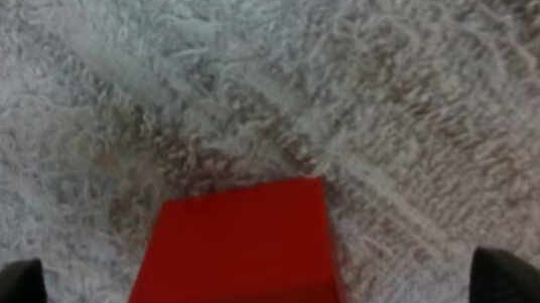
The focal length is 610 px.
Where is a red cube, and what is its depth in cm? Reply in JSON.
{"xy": [239, 266], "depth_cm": 12.2}
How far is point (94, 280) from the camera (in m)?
0.17
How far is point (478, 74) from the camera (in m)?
0.13
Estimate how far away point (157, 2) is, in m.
0.13
